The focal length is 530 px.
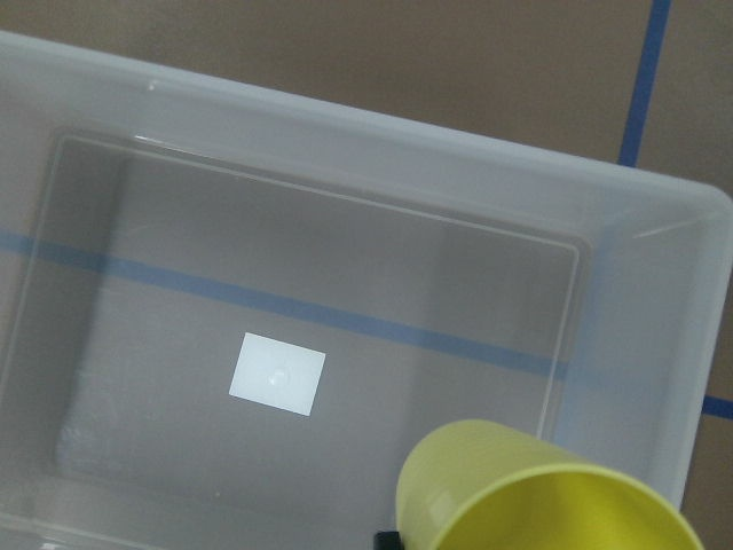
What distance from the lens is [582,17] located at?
0.290m

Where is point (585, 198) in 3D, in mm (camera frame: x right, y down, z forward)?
(91, -33, 222)

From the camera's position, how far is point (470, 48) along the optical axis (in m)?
0.289

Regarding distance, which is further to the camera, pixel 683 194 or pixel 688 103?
pixel 688 103

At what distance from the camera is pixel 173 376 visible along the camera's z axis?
0.933 feet

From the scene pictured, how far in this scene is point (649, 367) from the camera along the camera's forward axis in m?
0.216

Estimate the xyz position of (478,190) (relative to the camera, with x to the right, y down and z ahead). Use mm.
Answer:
(51, -40, 246)

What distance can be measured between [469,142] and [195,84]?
0.100 meters

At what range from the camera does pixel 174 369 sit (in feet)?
0.933

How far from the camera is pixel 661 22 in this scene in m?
0.290

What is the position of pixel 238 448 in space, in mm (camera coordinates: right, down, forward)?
(-68, 91, 284)

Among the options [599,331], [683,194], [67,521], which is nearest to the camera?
[683,194]

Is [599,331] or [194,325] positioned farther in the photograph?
[194,325]

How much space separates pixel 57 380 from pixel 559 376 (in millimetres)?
268

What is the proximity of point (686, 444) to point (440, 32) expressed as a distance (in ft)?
0.752

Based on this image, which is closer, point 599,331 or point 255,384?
point 599,331

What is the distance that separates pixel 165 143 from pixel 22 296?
11.2cm

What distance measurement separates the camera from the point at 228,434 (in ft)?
0.932

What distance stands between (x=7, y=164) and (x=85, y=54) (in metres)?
0.114

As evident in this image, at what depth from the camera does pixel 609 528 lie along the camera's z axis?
0.632 ft

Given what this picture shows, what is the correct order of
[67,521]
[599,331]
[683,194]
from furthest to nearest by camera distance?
[67,521] > [599,331] > [683,194]

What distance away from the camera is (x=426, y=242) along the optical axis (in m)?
0.287

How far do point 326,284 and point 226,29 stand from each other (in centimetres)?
14.9
